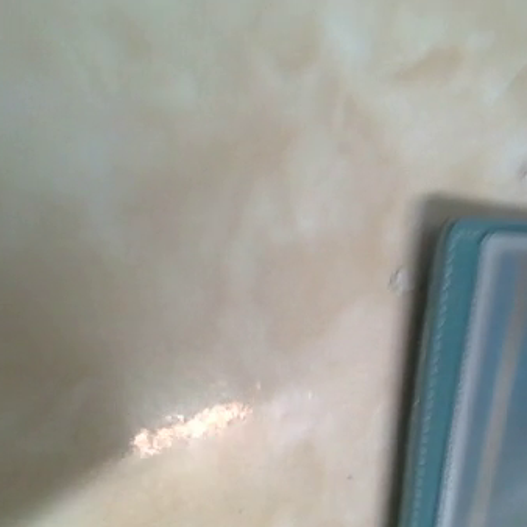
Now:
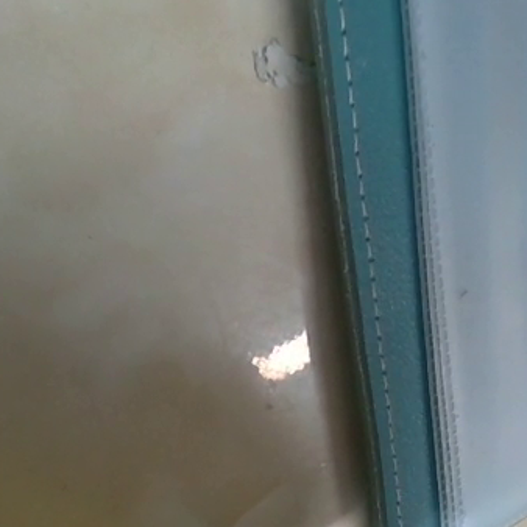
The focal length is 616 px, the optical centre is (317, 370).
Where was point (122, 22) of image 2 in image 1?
[337, 255]
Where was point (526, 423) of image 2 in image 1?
[490, 509]
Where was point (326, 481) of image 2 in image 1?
out of view
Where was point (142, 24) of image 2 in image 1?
[345, 256]
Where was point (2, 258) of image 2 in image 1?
[250, 374]
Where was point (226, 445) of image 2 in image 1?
[323, 499]
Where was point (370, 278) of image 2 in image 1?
[428, 409]
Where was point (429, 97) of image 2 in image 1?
[478, 313]
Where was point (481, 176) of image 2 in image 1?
[494, 357]
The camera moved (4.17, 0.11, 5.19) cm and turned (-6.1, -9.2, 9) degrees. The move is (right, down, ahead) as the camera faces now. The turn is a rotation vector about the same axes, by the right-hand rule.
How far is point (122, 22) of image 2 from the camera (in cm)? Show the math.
In image 1: (337, 255)
Lens distortion: small
Corrected for the turn = (337, 255) rotated by (6.1, 9.2, -9) degrees = (414, 173)
Shift in x = 414 - 122 = 292 px
Pixels from centre = 414 - 317 = 97 px
Depth = (focal length * move right - pixels from centre * move ahead) / shift = (616 * 4.17 - 97 * 5.19) / 292 = (2568.72 - 503.43) / 292 = 2065.29 / 292 = 7.1 cm
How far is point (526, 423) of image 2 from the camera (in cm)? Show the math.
In image 1: (490, 509)
Lens distortion: small
Corrected for the turn = (490, 509) rotated by (6.1, 9.2, -9) degrees = (614, 410)
Shift in x = 614 - 526 = 88 px
Pixels from centre = 614 - 317 = 297 px
Depth = (focal length * move right - pixels from centre * move ahead) / shift = (616 * 4.17 - 297 * 5.19) / 88 = (2568.72 - 1541.43) / 88 = 1027.29 / 88 = 11.7 cm
